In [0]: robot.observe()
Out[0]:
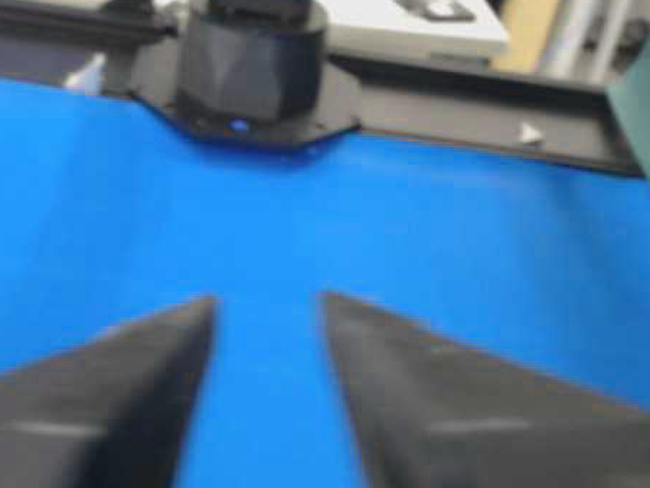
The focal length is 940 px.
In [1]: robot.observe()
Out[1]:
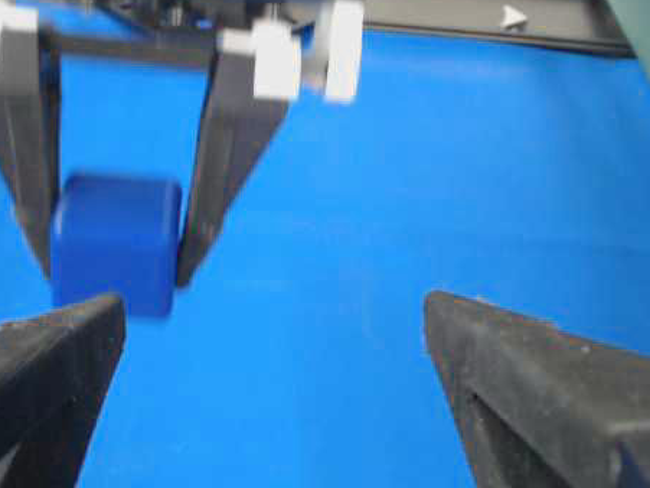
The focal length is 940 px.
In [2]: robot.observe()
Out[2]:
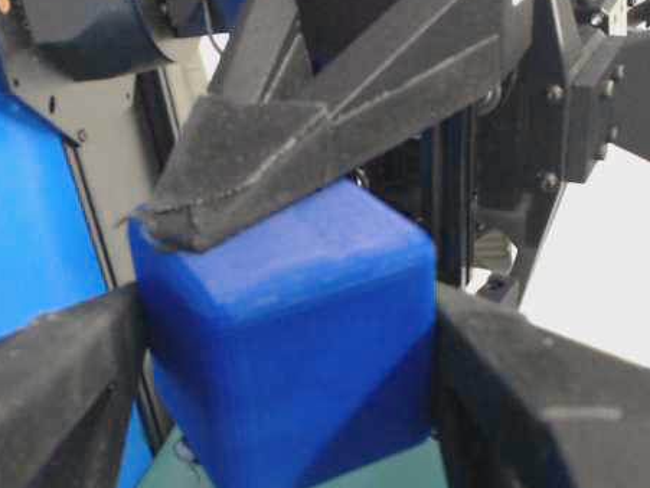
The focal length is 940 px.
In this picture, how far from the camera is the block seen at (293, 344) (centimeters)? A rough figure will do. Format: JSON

{"answer_cm": 12}

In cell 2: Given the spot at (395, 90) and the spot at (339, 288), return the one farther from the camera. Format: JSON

{"answer": "spot at (395, 90)"}

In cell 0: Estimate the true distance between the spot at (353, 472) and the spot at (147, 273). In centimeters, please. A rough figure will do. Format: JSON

{"answer_cm": 20}

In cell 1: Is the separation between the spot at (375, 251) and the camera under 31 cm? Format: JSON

{"answer": false}

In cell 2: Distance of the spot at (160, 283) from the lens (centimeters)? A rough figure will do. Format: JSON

{"answer_cm": 13}

